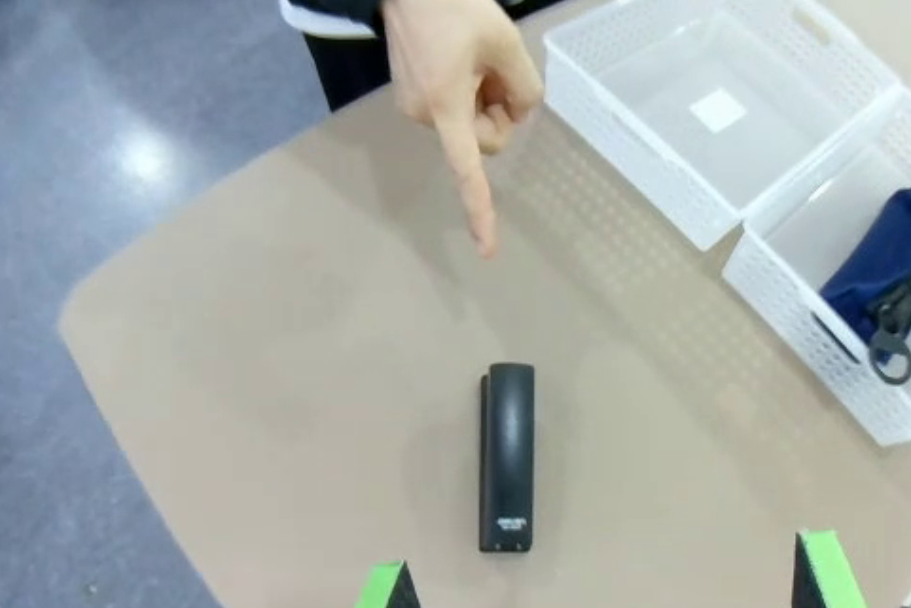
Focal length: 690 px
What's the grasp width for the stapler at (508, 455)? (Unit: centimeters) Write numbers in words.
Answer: Three centimetres.
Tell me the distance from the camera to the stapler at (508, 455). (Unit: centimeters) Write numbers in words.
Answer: Forty-one centimetres.
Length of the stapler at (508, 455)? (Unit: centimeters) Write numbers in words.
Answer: Eleven centimetres.
